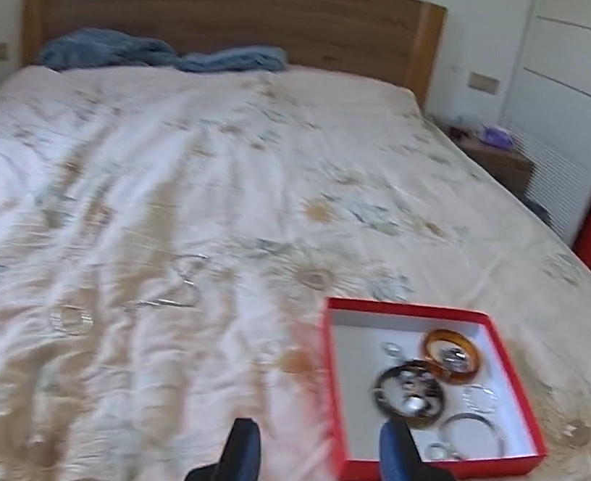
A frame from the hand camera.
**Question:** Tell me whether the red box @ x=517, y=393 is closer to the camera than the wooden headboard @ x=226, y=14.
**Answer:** yes

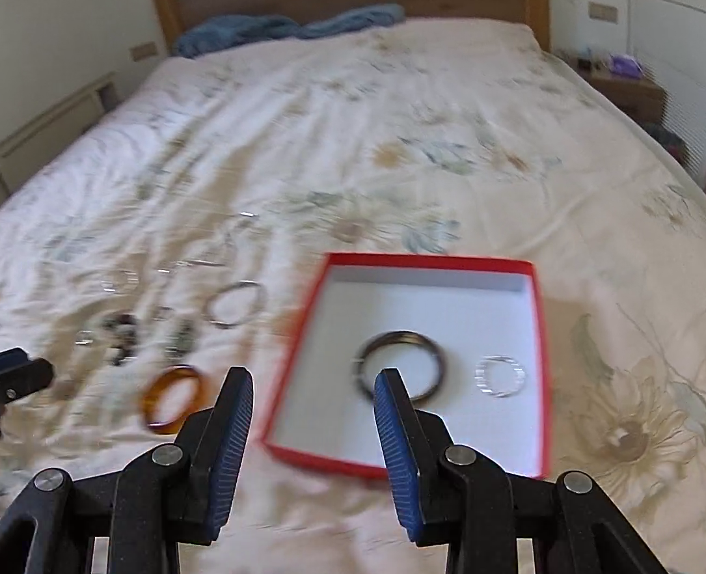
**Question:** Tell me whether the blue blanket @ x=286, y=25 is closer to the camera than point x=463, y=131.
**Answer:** no

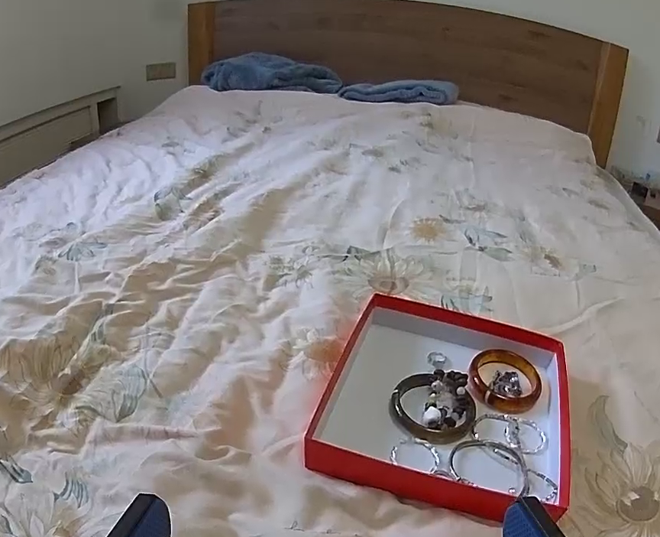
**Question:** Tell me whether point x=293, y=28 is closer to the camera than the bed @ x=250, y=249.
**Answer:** no

